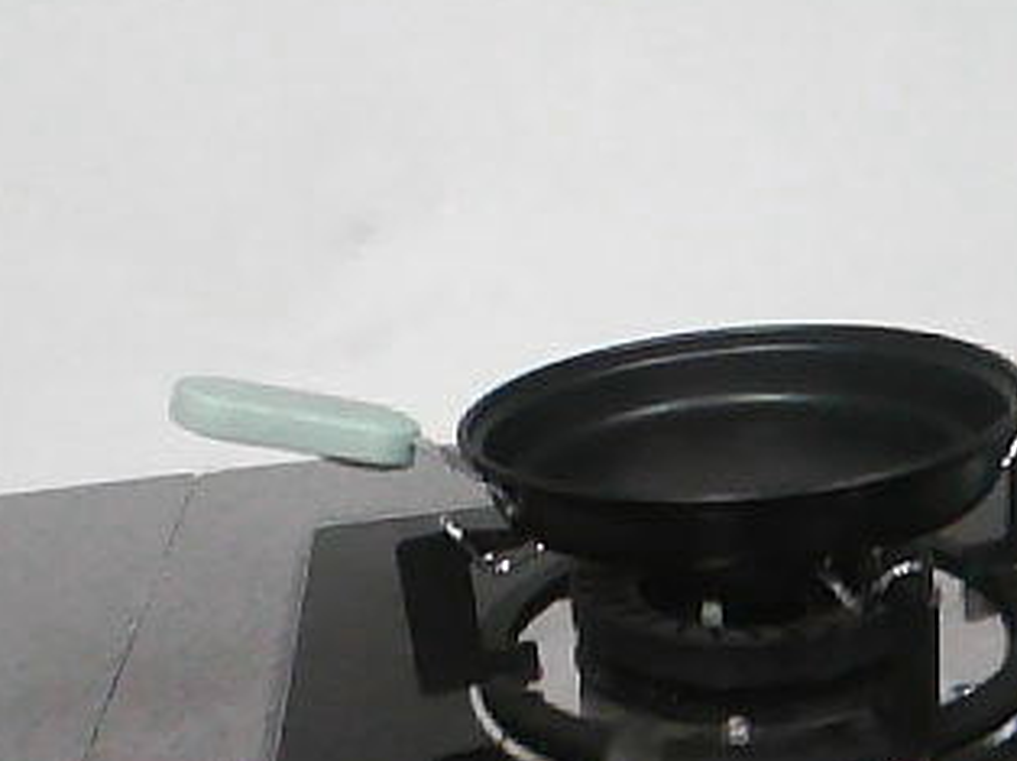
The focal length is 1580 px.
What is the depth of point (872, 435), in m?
0.51
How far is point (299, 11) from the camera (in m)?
0.66
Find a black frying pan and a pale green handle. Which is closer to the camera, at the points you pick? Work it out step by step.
Black frying pan: at (746, 448), depth ≈ 51.6 cm
Pale green handle: at (221, 409), depth ≈ 39.9 cm
Compare the depths: 39.9 < 51.6
Closer to the camera: pale green handle
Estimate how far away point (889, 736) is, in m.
0.42
